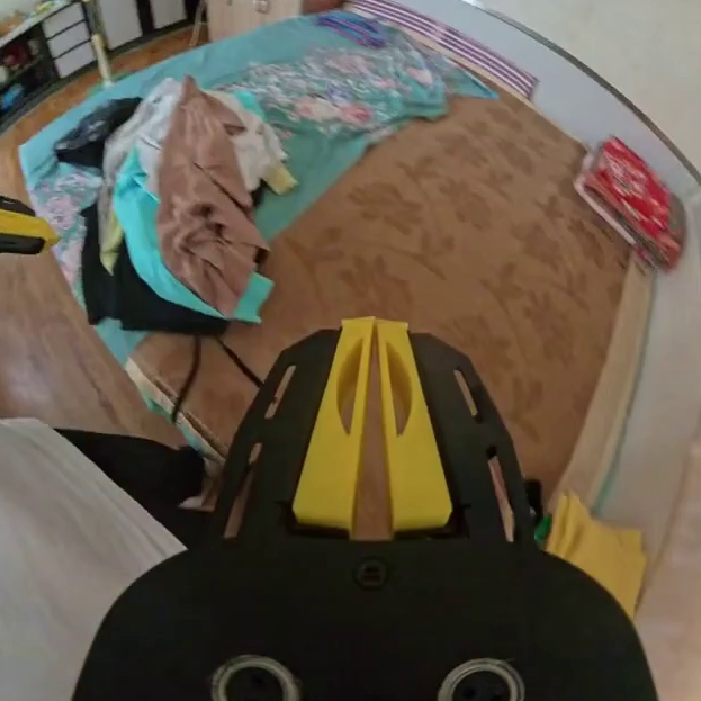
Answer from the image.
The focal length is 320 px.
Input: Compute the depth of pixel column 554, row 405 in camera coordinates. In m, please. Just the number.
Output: 0.76
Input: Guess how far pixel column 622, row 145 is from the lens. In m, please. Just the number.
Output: 1.04
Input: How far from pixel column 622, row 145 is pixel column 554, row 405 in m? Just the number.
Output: 1.48
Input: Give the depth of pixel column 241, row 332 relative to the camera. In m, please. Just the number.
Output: 0.68
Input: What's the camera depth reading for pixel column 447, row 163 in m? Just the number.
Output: 0.97
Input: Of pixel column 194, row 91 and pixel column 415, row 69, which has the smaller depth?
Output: pixel column 194, row 91
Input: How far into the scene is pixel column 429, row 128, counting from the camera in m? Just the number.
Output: 1.03
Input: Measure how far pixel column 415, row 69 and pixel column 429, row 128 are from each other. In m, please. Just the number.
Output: 0.60
